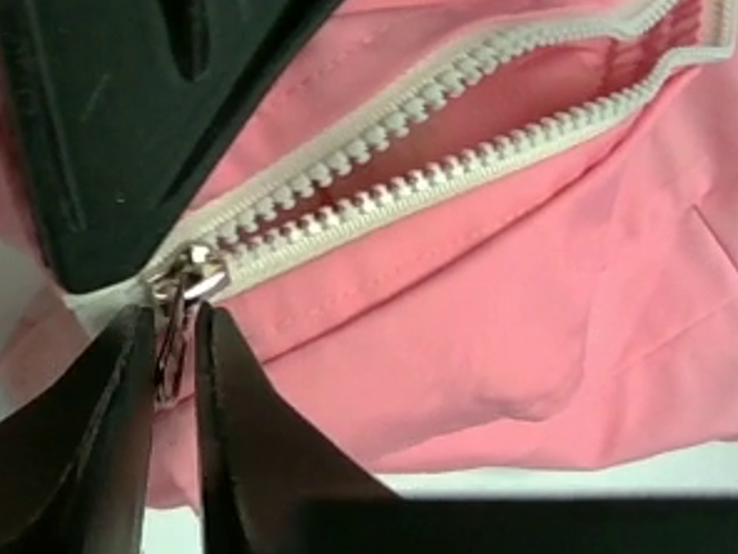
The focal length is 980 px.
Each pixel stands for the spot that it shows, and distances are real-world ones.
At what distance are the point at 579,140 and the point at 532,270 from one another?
2.6cm

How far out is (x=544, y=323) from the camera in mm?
198

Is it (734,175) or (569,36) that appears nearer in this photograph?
(569,36)

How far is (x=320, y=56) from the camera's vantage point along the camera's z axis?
152 millimetres

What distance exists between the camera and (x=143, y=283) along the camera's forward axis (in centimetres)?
14.5

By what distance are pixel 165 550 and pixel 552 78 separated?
17.1 centimetres

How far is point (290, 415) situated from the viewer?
0.102 metres

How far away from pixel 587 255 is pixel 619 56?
4.3 centimetres

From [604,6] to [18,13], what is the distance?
0.138 metres

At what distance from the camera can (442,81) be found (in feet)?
0.522

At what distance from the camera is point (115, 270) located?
0.435 ft

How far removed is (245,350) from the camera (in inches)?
5.06

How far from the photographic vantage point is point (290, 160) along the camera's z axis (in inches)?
5.95

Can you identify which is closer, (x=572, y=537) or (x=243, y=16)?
(x=572, y=537)

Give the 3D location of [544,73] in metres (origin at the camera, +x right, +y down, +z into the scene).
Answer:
(0.035, -0.041, 0.201)

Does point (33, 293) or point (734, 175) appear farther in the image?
point (734, 175)

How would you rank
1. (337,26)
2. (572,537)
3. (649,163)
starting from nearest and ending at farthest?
(572,537) → (337,26) → (649,163)

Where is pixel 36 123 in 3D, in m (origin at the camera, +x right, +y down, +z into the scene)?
(-0.039, -0.018, 0.110)

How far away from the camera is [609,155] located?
0.202 metres

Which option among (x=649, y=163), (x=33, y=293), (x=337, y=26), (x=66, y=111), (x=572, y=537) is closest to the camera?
(x=572, y=537)

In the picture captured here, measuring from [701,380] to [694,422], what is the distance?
0.046 feet

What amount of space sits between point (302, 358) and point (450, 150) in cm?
4.6

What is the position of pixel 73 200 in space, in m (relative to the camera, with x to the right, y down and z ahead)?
(-0.038, -0.010, 0.122)
